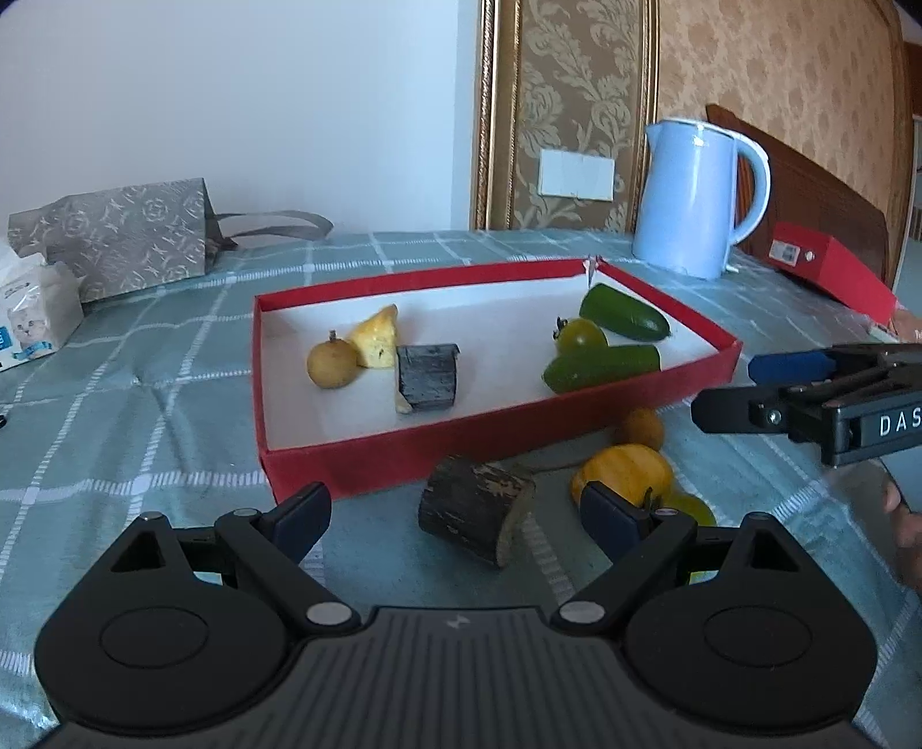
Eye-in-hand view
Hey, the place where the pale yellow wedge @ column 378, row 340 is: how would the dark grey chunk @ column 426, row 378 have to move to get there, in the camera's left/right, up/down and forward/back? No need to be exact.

left 33 mm, then up 24 mm, then forward 45 mm

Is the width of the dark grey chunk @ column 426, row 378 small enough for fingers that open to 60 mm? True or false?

true

